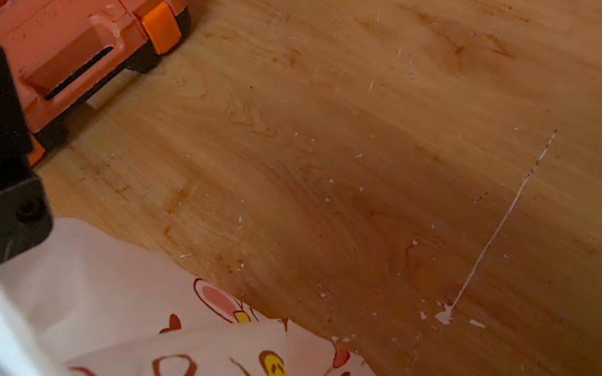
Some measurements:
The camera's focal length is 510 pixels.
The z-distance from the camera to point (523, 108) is 424 millimetres.
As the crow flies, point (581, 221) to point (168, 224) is 321 millimetres.
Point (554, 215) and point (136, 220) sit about 337 millimetres from each other.
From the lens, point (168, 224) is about 436 millimetres away.
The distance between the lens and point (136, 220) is 446 millimetres.
